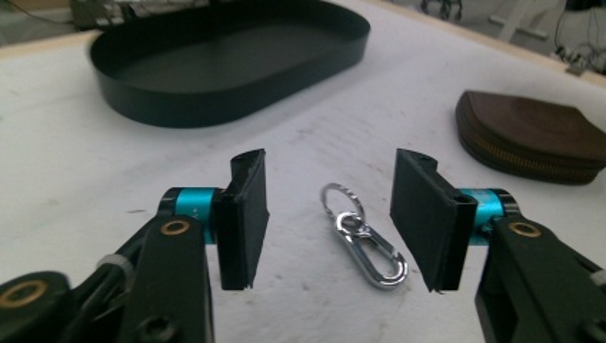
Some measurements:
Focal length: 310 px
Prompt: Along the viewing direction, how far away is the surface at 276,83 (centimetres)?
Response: 25.2

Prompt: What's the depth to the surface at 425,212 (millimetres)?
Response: 85

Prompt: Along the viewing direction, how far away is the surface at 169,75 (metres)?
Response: 0.281

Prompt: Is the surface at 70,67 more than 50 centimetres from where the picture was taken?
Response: nope

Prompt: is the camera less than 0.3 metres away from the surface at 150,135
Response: yep

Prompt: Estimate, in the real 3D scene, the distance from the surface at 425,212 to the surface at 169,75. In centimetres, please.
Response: 26.9

